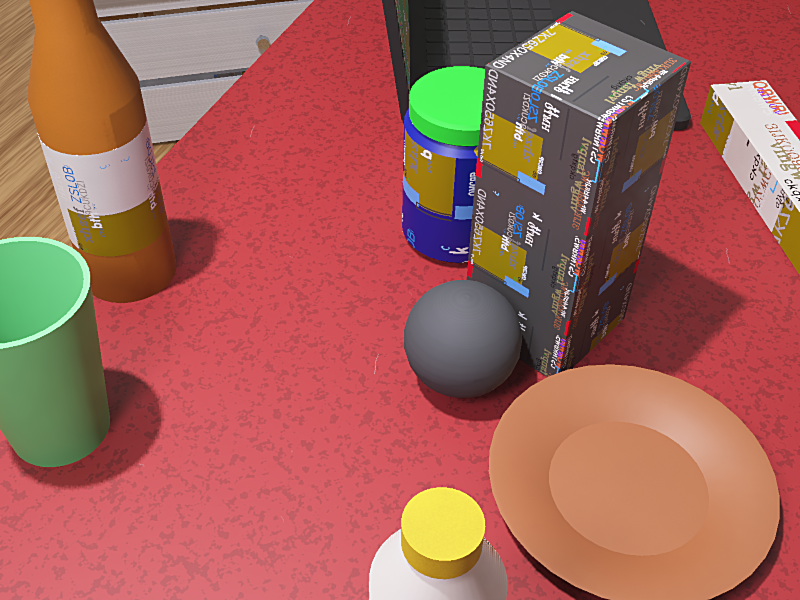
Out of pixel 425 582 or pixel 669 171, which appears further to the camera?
pixel 669 171

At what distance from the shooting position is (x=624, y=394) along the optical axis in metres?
0.550

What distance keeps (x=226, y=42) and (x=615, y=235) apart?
1.571m

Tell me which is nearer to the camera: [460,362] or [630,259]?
[460,362]

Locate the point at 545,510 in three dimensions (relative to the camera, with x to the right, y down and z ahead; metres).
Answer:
(0.075, 0.108, 0.498)

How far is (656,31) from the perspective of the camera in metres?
0.830

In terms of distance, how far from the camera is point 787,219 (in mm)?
643

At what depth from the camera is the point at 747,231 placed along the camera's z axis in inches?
26.24

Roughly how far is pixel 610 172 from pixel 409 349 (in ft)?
0.482

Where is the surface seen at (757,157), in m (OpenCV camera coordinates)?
(0.248, -0.099, 0.673)

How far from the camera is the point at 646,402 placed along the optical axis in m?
0.547

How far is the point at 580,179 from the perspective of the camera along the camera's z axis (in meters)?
0.468

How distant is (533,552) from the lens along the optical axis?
1.555 feet

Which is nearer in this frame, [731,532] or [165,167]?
[731,532]

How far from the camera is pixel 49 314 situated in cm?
52.0

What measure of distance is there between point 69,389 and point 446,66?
433 millimetres

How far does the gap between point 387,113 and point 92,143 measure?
28.9 centimetres
